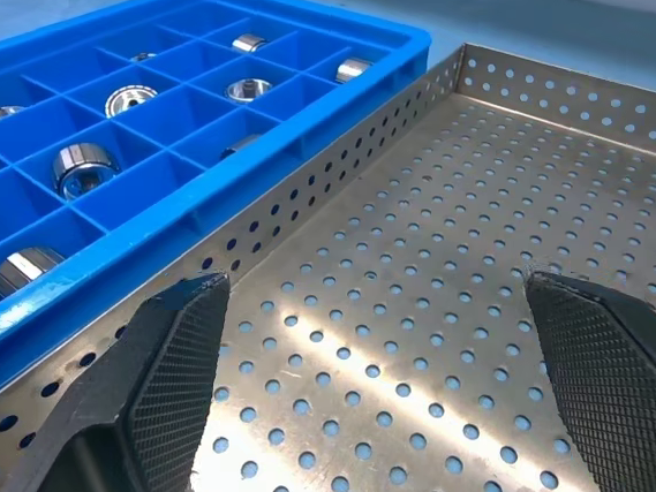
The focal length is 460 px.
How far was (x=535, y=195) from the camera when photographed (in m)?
0.300

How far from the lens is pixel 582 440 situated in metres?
0.082

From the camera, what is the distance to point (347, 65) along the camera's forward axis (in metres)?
0.385

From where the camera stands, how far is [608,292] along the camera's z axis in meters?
0.081

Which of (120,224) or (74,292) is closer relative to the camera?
(74,292)

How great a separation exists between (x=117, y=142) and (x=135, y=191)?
58mm

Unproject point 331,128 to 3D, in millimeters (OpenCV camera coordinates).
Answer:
(2, -73, 282)

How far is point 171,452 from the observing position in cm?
7.2

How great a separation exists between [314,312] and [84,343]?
0.104 metres

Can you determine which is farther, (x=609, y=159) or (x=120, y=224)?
(x=609, y=159)

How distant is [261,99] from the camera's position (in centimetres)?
32.2

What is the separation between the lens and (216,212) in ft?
0.741

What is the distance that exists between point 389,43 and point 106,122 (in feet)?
0.769

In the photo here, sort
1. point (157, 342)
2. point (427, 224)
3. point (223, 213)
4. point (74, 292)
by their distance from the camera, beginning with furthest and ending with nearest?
point (427, 224) → point (223, 213) → point (74, 292) → point (157, 342)

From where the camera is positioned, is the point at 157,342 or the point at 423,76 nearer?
the point at 157,342

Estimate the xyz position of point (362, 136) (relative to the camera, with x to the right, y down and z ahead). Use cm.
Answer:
(2.2, -7.0, 29.2)

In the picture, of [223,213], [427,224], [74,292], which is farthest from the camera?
[427,224]

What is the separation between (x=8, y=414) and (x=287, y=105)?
0.870ft

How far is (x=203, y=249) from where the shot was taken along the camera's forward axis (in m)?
0.211

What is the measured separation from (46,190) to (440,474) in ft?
0.751

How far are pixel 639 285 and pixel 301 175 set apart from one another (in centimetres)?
19.2

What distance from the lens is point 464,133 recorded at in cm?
35.3

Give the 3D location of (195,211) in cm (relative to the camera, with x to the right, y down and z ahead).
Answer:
(-6.0, -1.6, 20.8)
